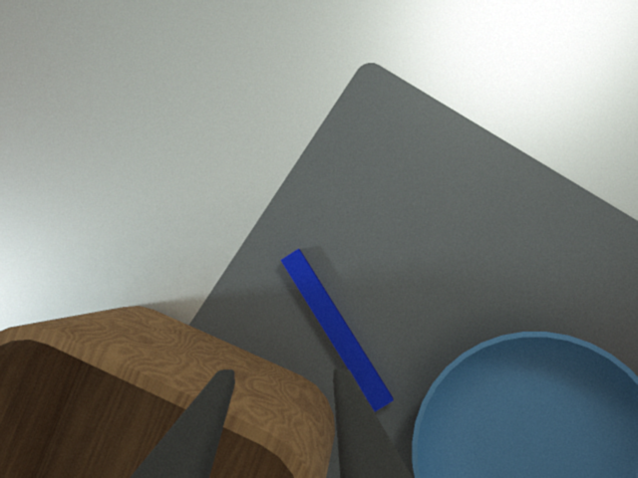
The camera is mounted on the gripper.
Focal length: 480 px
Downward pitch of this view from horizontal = 83 deg
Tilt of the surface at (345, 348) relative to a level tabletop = 0 deg
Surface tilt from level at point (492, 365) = 34 deg
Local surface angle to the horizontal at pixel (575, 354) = 49 deg
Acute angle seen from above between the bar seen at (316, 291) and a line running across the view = 58 deg
